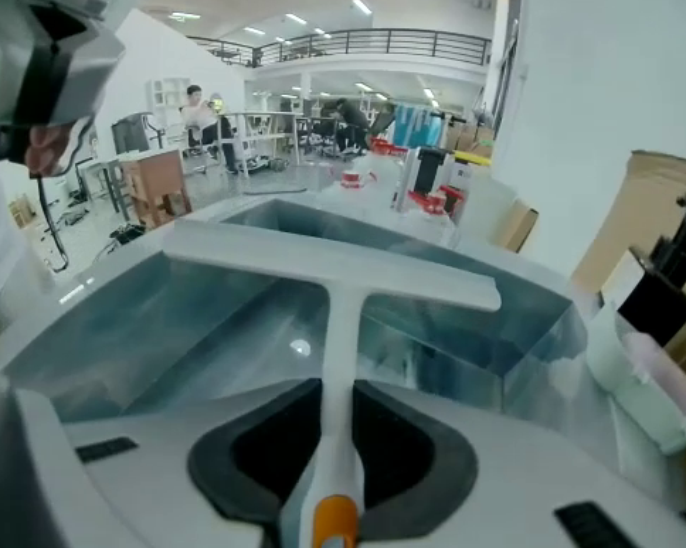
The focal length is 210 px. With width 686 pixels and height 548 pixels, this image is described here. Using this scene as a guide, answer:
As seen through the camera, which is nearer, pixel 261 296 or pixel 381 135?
pixel 261 296

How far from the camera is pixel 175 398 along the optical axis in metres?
0.16

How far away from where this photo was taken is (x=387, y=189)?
3.506 feet

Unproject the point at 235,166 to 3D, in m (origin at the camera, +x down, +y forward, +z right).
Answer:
(-1.409, 2.448, -1.393)

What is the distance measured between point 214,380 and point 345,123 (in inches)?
164.66

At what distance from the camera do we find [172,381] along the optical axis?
167 mm

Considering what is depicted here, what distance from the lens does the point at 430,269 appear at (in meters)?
0.14

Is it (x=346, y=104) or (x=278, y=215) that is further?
(x=346, y=104)

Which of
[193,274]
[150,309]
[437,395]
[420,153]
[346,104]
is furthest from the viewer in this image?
[346,104]

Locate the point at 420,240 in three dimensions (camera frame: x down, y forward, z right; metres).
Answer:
(-0.032, 0.190, 0.072)

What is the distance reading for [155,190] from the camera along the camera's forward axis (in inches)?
54.20

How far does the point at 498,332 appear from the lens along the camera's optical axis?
0.19 meters

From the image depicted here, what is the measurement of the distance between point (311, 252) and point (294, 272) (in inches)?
0.64

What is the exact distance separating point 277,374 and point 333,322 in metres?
0.12

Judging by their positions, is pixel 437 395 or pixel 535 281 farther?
pixel 437 395

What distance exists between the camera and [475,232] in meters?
0.84

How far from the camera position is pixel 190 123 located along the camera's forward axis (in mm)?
1942

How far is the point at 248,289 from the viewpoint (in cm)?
25.7

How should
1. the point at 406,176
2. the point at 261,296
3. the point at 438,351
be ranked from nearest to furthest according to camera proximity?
1. the point at 438,351
2. the point at 261,296
3. the point at 406,176

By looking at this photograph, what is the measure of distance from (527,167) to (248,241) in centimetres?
110.8

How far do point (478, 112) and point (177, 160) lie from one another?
461.9 cm

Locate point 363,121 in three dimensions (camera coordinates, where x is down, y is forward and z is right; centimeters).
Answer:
(-254.3, 309.8, 33.7)

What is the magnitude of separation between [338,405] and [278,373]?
0.12 metres
